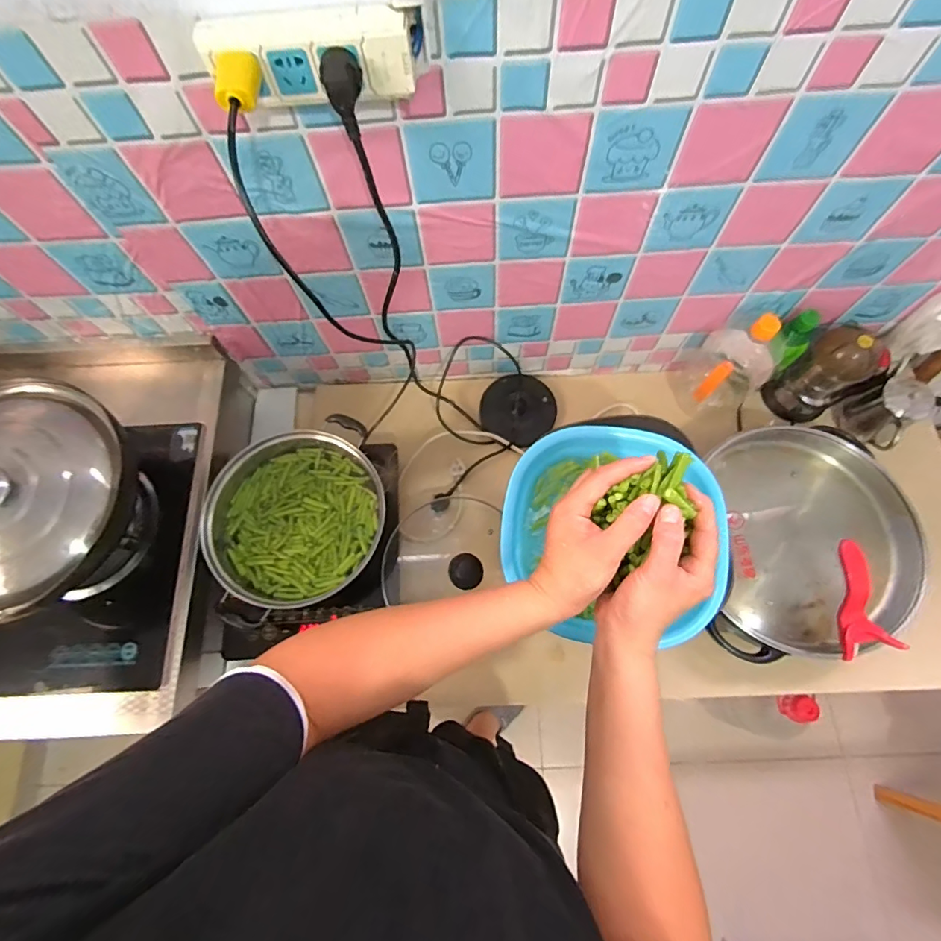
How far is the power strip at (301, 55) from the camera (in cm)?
40.3
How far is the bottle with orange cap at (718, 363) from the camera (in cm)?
83.9
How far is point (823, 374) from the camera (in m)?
0.83
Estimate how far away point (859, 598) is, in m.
0.64
